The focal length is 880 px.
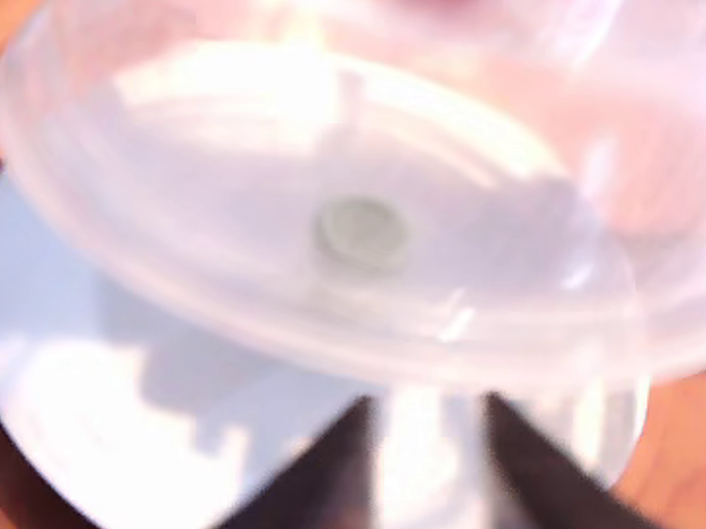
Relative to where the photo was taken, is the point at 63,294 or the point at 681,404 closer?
the point at 63,294

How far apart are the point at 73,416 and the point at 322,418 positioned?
0.066 meters

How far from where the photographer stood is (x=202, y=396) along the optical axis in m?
0.245

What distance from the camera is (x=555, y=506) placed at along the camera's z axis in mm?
95

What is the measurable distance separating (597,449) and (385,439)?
2.40 inches

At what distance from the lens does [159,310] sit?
0.261m

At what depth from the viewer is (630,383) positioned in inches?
10.58

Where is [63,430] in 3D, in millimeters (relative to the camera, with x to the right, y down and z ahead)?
(-69, 40, 221)

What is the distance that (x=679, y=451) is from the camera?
279 millimetres

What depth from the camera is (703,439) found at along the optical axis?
0.284 meters

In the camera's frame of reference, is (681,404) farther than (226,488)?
Yes

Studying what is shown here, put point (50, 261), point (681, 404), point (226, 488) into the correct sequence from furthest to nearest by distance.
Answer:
point (681, 404), point (50, 261), point (226, 488)

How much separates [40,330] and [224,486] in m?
0.063

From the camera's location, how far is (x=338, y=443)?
0.115 meters

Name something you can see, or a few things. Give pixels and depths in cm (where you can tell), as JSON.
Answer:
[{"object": "plate", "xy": [93, 357], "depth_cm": 23.8}, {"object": "dome", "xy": [151, 181]}, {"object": "capsule", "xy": [361, 232]}]

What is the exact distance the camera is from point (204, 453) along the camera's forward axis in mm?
232

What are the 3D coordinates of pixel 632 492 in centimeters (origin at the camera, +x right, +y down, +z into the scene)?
(8.4, 6.9, 26.6)

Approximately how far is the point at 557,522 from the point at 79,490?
15.0 cm
